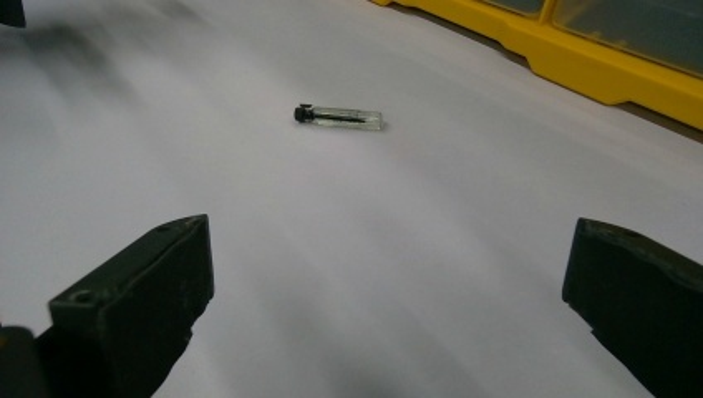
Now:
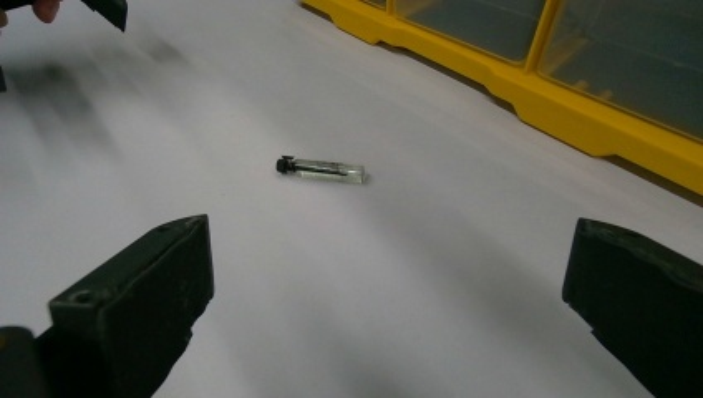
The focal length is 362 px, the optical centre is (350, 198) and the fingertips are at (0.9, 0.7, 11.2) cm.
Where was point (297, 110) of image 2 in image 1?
[311, 64]
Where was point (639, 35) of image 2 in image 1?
out of view
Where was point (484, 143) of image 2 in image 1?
[499, 94]
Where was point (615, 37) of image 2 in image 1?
out of view
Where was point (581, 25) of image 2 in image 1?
out of view
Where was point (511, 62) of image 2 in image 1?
[525, 14]
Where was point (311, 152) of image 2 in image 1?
[327, 100]
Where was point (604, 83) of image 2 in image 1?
[619, 33]
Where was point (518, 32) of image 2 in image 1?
out of view
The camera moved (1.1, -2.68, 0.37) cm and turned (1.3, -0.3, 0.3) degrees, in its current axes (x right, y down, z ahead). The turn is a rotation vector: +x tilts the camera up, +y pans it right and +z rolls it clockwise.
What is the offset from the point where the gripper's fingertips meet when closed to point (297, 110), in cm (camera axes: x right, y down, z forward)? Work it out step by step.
Same point in image 1: (311, 64)
Lens distortion: small
Corrected for the turn = (311, 64) rotated by (-1.3, 0.3, -0.3) degrees = (313, 74)
Shift in y = 74 - 110 = -36 px
Pixels from centre = 74 - 198 = -124 px
Depth = (focal length * move down - pixels from centre * move ahead) / shift = (362 * (-2.68) - (-124) * 0.37) / (-36) = (-970.16 - (-45.88)) / (-36) = -924.28 / (-36) = 25.7 cm
Right of the camera = (x - centre x) * depth / focal length = (297 - 350) * 25.7 / 362 = -3.8 cm
Down from the camera = (y - centre y) * depth / focal length = (110 - 198) * 25.7 / 362 = -6.2 cm
Offset = (right, down, depth) - fingertips = (-3.8, -6.2, 25.7) - (0.9, 0.7, 11.2) = (-4.7, -6.9, 14.5) cm
Would closing now pinch that exact spot? no
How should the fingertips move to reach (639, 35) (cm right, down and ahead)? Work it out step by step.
Same point in image 1: out of view, so can't triangulate
Depth by eye: about 17.6 cm
Right of the camera: about 14.2 cm
Down from the camera: about -8.0 cm
Offset = (right, down, depth) - fingertips = (14.2, -8.0, 17.6) - (0.9, 0.7, 11.2) = (13.3, -8.7, 6.4) cm
Would closing now pinch that exact spot? no
